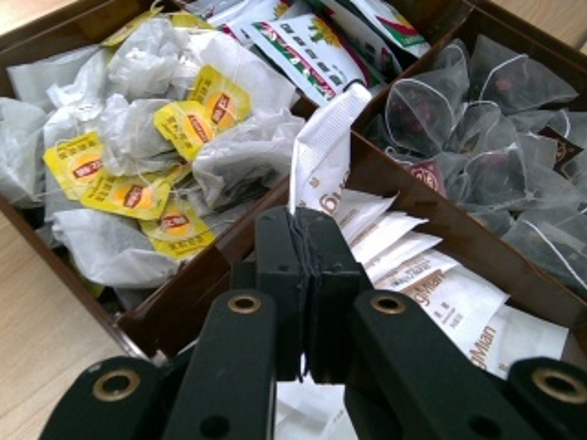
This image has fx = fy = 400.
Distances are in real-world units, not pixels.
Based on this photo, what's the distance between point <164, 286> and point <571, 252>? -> 16.4 centimeters.
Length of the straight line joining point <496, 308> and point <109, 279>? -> 15.1 centimeters.
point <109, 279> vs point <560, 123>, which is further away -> Point <560, 123>.
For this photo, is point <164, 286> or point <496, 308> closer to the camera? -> Point <164, 286>.
